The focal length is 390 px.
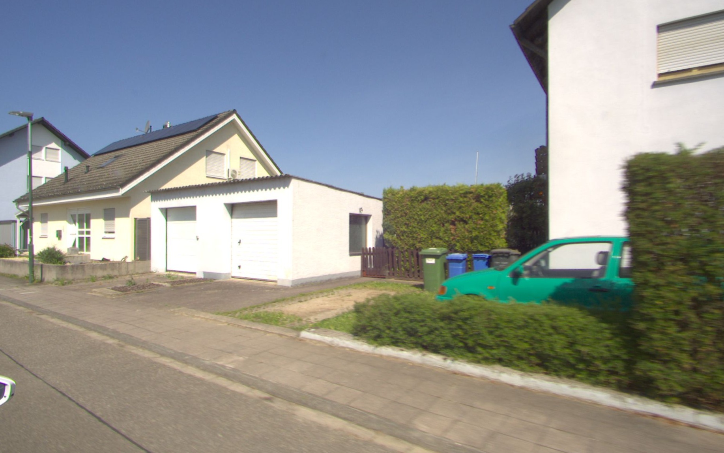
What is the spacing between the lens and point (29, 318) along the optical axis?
7.08 meters

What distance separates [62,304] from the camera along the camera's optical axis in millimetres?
8334

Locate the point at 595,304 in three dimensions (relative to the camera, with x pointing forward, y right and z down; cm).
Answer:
(460, 276, 88)

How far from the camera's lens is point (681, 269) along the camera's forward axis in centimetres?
309

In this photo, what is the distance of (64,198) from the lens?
18.7 m

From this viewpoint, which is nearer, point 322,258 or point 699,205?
point 699,205

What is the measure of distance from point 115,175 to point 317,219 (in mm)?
11723

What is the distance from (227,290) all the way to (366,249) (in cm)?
479

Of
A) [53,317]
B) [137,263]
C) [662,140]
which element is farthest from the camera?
[137,263]

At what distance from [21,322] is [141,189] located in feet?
35.4

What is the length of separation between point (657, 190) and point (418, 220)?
866 cm

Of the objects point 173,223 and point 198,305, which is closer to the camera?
point 198,305

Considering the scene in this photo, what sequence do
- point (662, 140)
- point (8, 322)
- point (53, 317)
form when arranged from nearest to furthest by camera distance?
point (8, 322)
point (53, 317)
point (662, 140)

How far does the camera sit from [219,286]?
1043 cm

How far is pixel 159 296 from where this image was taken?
30.2ft

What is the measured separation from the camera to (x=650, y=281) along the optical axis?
3142 mm

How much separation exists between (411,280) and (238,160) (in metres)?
12.9

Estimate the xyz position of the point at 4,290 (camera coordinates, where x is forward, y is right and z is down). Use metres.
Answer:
(10.52, -9.83, 1.68)

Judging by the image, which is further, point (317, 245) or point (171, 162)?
point (171, 162)

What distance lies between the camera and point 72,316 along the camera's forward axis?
23.4ft

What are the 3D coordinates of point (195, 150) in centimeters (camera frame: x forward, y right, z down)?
(1860, -805, -351)

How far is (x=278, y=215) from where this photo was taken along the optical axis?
10963mm

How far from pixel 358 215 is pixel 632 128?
7.84 metres
